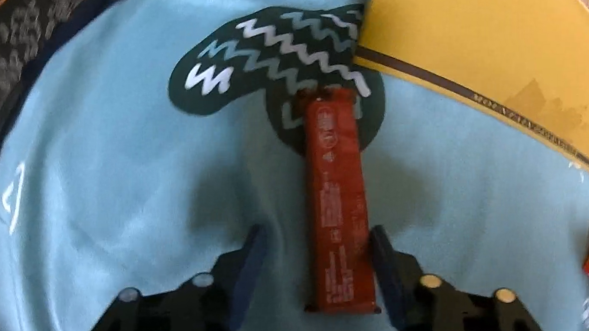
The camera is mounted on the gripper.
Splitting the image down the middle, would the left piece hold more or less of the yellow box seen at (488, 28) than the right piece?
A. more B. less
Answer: B
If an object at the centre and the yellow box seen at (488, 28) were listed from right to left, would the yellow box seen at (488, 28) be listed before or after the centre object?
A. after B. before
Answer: B
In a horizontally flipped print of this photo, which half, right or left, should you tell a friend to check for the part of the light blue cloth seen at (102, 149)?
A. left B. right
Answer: B
